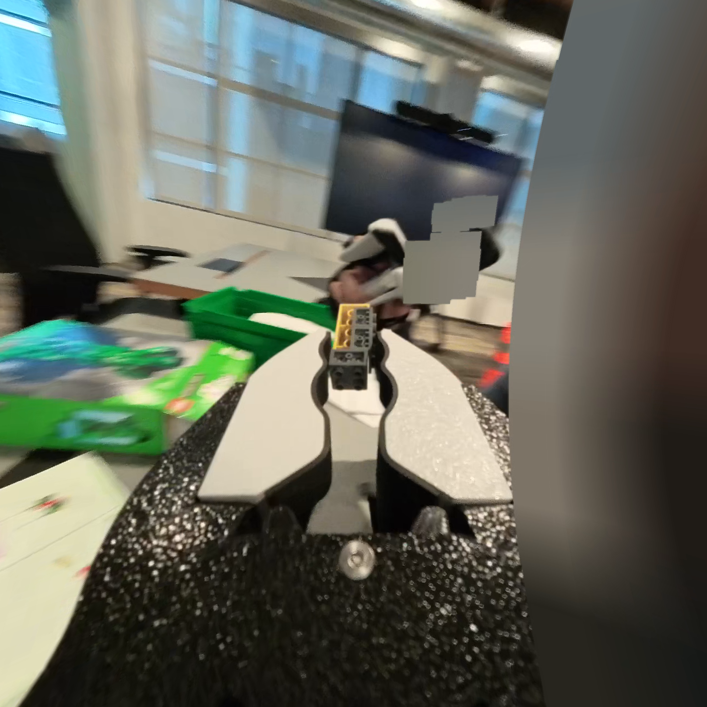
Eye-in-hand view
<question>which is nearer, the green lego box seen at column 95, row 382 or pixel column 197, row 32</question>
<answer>The green lego box seen at column 95, row 382</answer>
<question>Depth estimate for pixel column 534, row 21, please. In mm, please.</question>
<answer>2676 mm</answer>
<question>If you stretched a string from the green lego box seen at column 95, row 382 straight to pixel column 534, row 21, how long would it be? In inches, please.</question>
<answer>168.5 in</answer>
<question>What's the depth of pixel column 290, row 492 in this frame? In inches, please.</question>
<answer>2.6 in</answer>
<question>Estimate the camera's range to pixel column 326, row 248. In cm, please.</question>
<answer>391.4 cm</answer>
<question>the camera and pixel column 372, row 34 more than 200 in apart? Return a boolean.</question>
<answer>False</answer>
